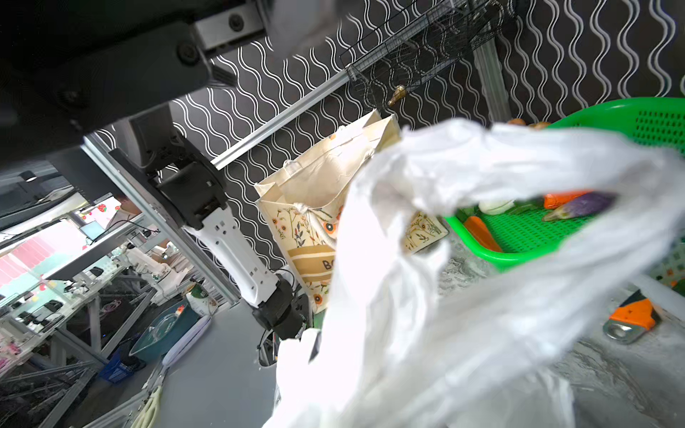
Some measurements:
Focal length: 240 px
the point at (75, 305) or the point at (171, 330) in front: The point at (171, 330)
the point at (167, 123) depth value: 28.9 centimetres
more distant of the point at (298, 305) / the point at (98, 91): The point at (298, 305)
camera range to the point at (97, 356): 248.9 centimetres
